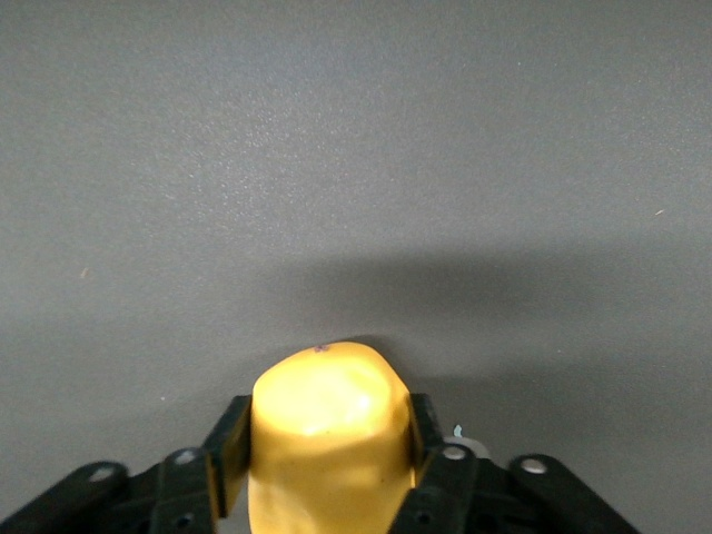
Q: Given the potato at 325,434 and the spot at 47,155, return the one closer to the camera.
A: The potato at 325,434.
